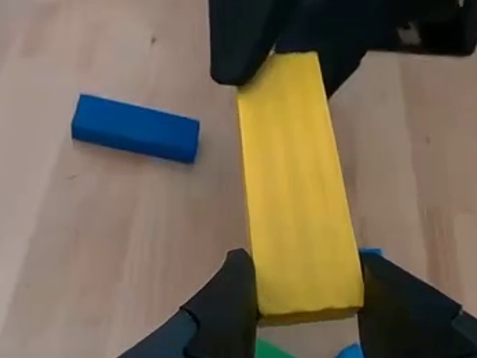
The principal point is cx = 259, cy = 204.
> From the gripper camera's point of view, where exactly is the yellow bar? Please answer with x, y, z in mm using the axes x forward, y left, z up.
[97, -10, -11]
